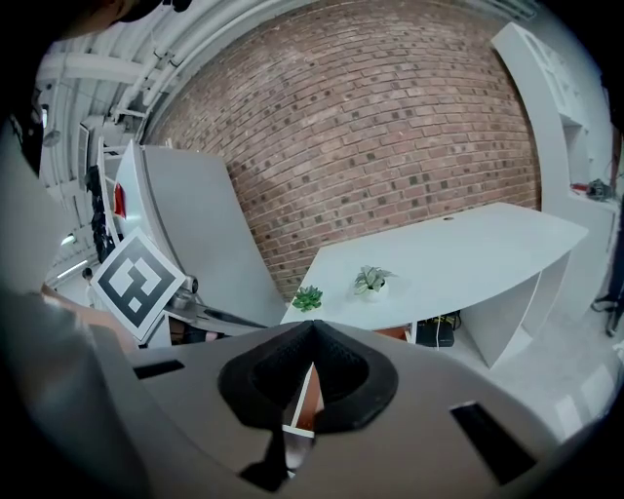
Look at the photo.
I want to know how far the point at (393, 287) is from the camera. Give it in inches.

Approx. 14.1 inches.

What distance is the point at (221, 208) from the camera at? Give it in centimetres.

Approx. 72.3 centimetres.

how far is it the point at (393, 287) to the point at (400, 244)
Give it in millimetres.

Approx. 294 millimetres.

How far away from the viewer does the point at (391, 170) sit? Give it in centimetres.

Approx. 66.4 centimetres.

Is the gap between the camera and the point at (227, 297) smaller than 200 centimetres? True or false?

True.

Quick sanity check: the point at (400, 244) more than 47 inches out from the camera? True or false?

False.

